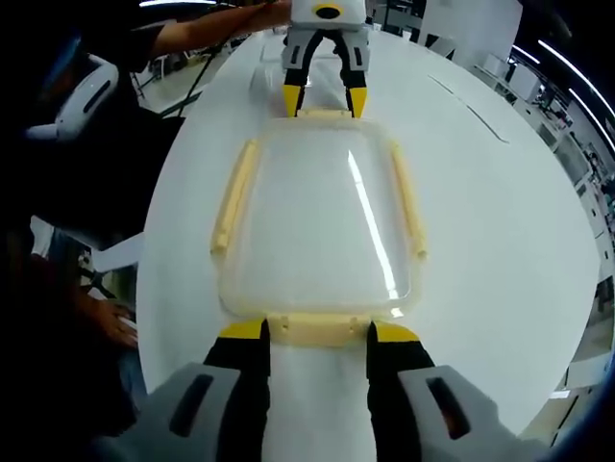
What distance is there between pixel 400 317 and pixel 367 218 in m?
0.080

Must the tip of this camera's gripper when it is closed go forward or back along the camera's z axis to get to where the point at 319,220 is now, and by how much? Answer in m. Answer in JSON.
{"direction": "forward", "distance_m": 0.031}

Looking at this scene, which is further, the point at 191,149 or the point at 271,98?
the point at 271,98

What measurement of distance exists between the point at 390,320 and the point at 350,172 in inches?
5.19

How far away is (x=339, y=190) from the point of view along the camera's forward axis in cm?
17.3

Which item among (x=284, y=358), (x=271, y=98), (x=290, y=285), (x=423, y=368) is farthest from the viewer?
(x=271, y=98)

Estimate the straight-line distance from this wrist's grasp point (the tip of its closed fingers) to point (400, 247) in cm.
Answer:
7.2

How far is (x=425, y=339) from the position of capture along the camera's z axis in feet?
0.387

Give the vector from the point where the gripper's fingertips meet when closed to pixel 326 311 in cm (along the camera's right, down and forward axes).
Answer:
(-0.6, -0.4, 0.1)

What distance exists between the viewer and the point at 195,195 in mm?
170

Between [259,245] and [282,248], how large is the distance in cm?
1.7

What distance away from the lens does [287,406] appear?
0.097 m

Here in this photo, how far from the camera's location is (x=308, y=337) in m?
0.116

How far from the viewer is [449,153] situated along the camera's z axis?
0.208m

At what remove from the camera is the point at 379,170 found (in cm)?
18.4

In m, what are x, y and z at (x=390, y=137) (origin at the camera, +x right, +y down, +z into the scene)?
(0.086, -0.116, 0.212)

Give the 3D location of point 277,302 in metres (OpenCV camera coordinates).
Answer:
(-0.028, 0.046, 0.130)

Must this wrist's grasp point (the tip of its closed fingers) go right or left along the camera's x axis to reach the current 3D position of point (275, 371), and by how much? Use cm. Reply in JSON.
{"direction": "left", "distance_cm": 4.0}

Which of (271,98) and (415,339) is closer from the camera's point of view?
(415,339)

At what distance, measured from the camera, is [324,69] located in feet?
1.069

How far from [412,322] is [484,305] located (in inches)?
3.12

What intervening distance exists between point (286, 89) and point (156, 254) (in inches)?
8.65

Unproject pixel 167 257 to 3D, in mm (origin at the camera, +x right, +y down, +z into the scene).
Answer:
(-132, 20, 141)

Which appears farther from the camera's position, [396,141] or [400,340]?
[396,141]

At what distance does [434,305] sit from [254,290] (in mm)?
134

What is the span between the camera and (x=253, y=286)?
135 mm

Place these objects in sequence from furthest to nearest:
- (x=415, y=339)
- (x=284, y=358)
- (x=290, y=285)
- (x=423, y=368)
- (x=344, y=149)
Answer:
(x=344, y=149) → (x=290, y=285) → (x=284, y=358) → (x=415, y=339) → (x=423, y=368)
